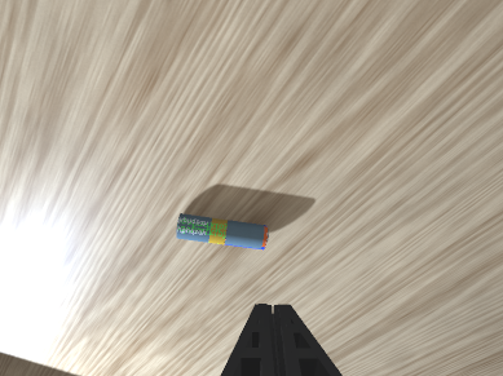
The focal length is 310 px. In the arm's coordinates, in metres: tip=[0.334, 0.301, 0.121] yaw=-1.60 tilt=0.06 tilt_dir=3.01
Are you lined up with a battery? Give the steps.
Battery: pixel (221, 231)
Going straight down, the gripper lands at: (263, 192)
Gap right in the image ~ -0.022 m
Gap up in the image ~ -0.018 m
Image right, in the arm's axes = (cos(yaw), sin(yaw)) = (cos(-1.60), sin(-1.60)) = (-0.029, -1.000)
Image up, in the arm's axes = (-sin(yaw), cos(yaw)) = (1.000, -0.029)
Move = gap right * image right + gap up * image up = -0.022 * (-0.029, -1.000) + (-0.018) * (1.000, -0.029) = (-0.017, 0.023) m
Target = tip + move = (0.334, 0.301) + (-0.017, 0.023) = (0.317, 0.324) m
Length of the move = sqrt((-0.017)**2 + 0.023**2) = 0.029 m
Lined up (within 0.02 m)? 0.029 >= 0.02, so no
